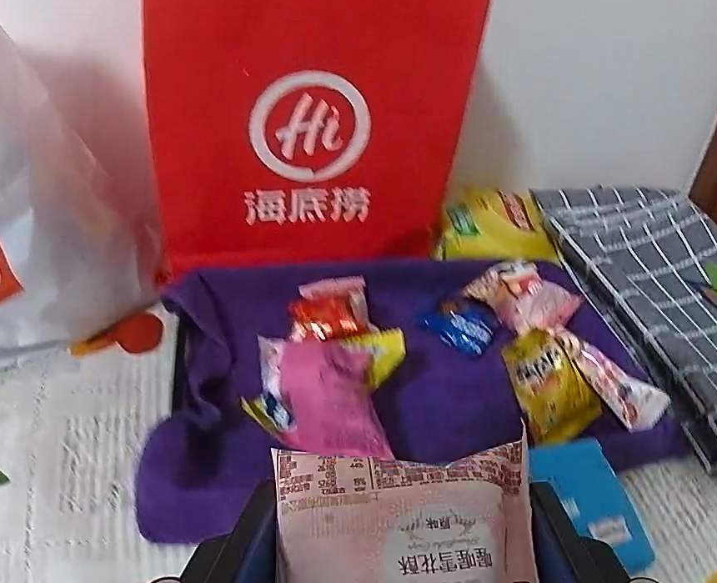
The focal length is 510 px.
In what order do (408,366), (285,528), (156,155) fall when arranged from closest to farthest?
(285,528) → (156,155) → (408,366)

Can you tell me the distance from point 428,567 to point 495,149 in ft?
1.673

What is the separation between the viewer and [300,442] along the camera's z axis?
292 mm

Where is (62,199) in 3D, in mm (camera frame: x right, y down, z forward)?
(-204, -69, 309)

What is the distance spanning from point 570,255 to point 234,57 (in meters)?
0.336

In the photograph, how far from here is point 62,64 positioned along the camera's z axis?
1.171 ft

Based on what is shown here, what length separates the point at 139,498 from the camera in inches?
10.19

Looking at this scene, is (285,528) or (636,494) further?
(636,494)

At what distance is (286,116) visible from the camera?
34.4 cm

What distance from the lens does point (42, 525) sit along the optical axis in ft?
0.829

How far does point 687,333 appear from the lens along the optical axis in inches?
16.15

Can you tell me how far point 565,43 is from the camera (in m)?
0.463

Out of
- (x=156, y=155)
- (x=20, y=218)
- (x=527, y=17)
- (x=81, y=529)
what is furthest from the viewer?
(x=527, y=17)

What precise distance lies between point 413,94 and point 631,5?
0.322 m

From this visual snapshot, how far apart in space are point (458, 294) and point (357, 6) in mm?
248

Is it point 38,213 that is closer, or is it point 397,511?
point 397,511

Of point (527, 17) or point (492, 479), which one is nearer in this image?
point (492, 479)

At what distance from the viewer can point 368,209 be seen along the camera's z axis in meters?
0.406

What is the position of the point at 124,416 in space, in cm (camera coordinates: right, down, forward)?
(-16.6, 8.3, 32.8)

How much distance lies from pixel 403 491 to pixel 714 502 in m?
0.343

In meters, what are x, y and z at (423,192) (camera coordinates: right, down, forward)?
(0.051, -0.080, 0.405)

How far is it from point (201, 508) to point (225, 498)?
0.015m

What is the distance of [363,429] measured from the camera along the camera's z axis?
280mm
